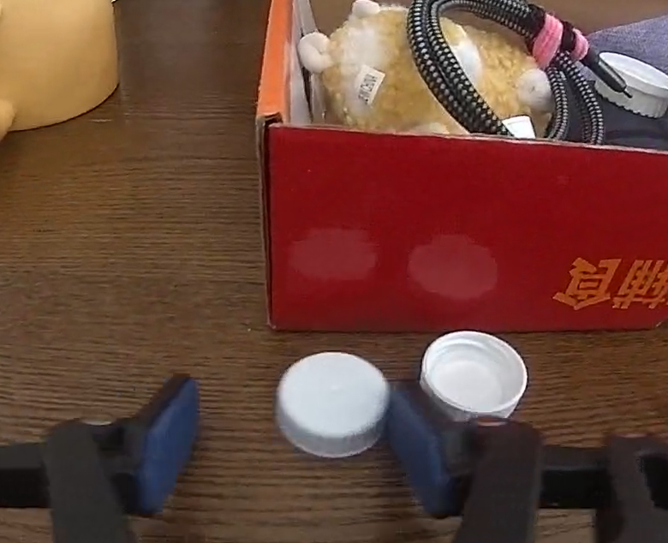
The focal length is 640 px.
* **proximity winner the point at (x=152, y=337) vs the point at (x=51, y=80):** the point at (x=152, y=337)
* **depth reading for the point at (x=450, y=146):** 15.0 cm
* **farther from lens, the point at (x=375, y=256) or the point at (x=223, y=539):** the point at (x=375, y=256)
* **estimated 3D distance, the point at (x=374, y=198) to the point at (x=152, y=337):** 8.2 cm
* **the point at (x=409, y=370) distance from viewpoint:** 18.4 cm
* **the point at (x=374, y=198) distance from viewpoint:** 16.0 cm
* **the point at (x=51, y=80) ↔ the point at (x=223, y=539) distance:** 23.2 cm
